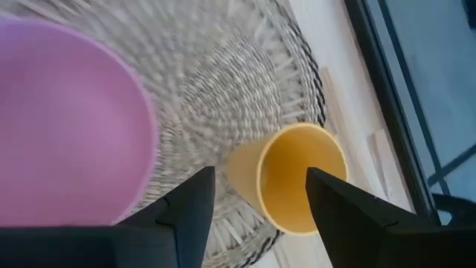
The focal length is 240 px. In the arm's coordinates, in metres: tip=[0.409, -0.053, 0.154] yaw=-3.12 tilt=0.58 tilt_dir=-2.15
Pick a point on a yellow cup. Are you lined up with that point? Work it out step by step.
Yellow cup: at (270, 162)
Going straight down, the gripper lands at: (197, 166)
Gap right in the picture: about 0.080 m
Gap up in the picture: about 0.004 m
Picture right, in the arm's axes = (cos(yaw), sin(yaw)) = (cos(-3.12), sin(-3.12)) = (-1.000, -0.022)
Picture up, in the arm's axes = (-sin(yaw), cos(yaw)) = (0.022, -1.000)
Move = gap right * picture right + gap up * picture up = 0.080 * (-1.000, -0.022) + 0.004 * (0.022, -1.000) = (-0.080, -0.006) m
Target = tip + move = (0.409, -0.053) + (-0.080, -0.006) = (0.329, -0.059) m
Distance to move = sqrt((-0.080)^2 + (-0.006)^2) = 0.080 m
Lined up (within 0.02 m)? 0.080 >= 0.02, so no
